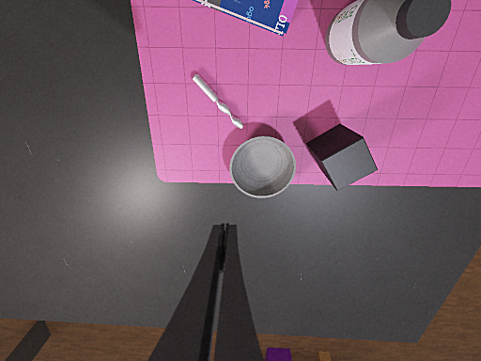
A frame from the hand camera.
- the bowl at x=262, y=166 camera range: 35.6cm
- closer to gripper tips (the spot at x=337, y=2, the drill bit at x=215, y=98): the drill bit at x=215, y=98
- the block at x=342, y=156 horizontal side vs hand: right
